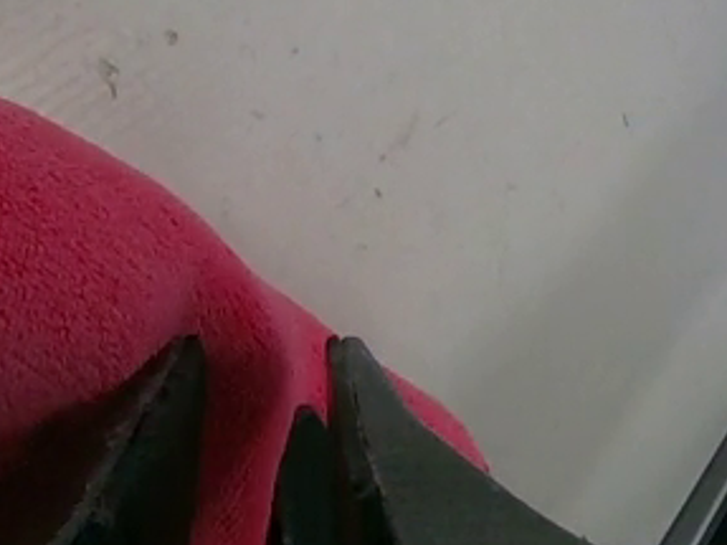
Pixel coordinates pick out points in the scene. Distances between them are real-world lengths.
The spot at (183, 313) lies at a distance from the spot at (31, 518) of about 5.8cm.
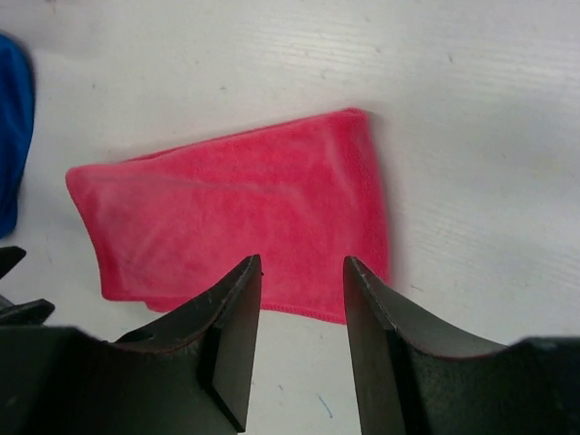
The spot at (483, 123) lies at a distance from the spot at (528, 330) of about 13.0cm.
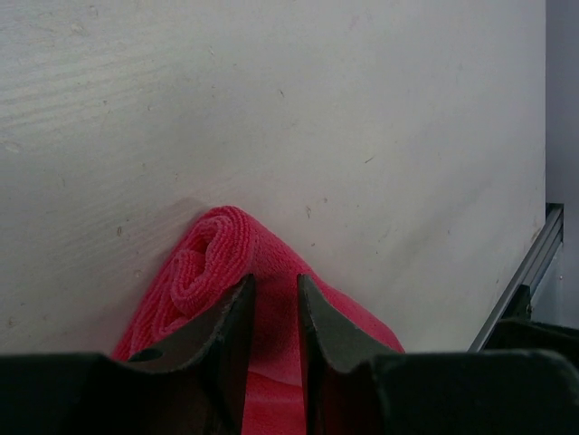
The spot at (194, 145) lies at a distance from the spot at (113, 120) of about 3.3cm.
